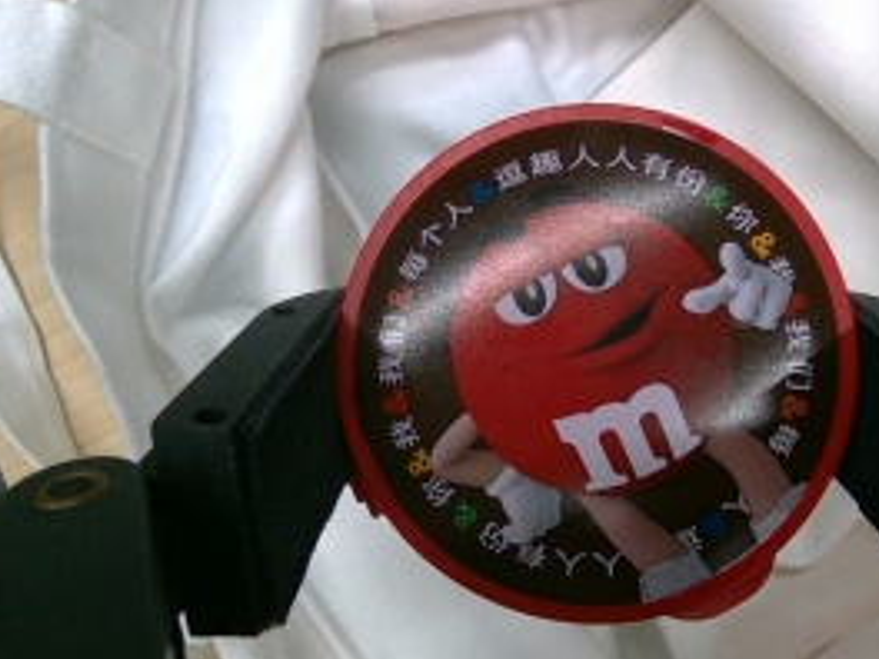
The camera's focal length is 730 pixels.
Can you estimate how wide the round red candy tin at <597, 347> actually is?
0.064 m.

